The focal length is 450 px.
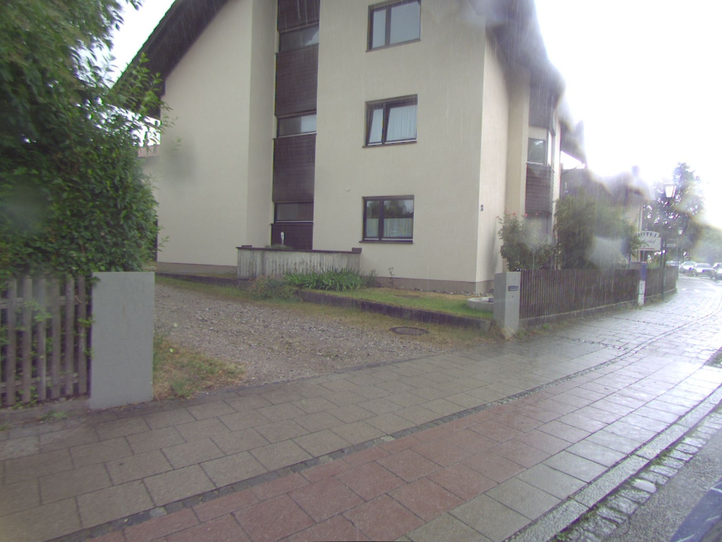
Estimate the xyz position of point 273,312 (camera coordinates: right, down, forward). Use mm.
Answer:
(-1789, 820, 9202)

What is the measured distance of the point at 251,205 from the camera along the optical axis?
1517 centimetres

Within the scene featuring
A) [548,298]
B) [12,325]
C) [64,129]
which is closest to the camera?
[12,325]

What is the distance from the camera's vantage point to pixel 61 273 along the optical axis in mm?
3761

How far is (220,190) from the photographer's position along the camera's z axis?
15.5 m

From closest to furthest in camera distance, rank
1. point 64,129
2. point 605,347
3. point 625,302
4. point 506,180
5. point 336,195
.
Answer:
1. point 64,129
2. point 605,347
3. point 625,302
4. point 336,195
5. point 506,180

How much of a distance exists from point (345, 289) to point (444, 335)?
13.7 ft

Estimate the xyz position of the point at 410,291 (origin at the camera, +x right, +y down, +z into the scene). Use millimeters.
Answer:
(1313, 506, 11856)

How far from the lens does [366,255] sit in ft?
46.7

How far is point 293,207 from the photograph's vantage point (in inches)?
687

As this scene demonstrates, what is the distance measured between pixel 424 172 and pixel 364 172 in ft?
6.69

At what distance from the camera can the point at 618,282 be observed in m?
12.0

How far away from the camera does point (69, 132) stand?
3.86 m

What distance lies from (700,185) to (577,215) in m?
41.5

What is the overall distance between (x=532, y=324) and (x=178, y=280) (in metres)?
10.6

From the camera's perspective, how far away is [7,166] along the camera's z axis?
152 inches

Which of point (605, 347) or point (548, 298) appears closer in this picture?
point (605, 347)

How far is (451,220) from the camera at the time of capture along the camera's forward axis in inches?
507

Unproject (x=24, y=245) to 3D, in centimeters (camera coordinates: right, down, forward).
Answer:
(-285, -20, 382)

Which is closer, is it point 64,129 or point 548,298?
point 64,129

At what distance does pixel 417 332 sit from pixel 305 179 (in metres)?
9.04

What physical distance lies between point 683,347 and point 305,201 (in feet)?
37.9
